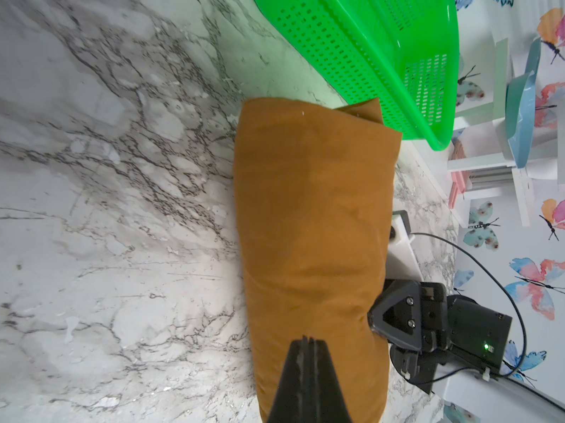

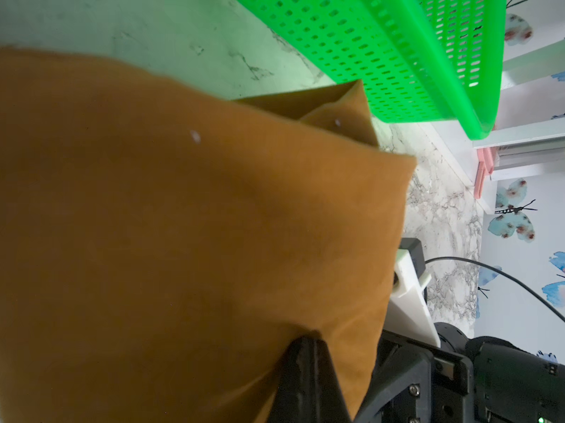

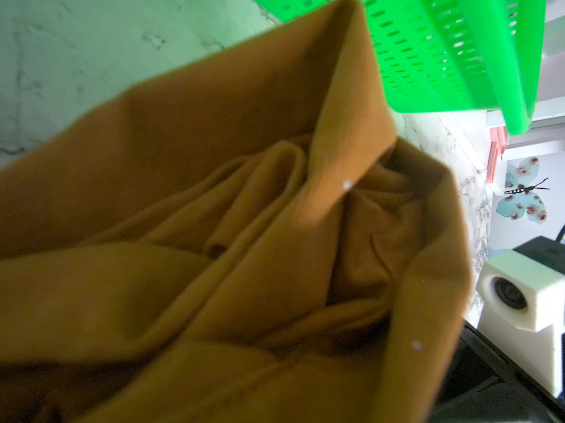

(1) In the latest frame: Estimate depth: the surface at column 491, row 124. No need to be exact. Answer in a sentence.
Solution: The depth is 40 cm.
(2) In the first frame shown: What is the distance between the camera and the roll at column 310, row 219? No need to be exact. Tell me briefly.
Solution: Somewhere near 16 cm.
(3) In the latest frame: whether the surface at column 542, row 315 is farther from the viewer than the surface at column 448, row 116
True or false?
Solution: False.
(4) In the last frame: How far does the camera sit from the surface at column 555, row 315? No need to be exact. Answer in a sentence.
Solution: The surface at column 555, row 315 sits about 10 cm away.
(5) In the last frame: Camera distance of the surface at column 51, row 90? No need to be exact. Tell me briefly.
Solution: Approximately 9 cm.
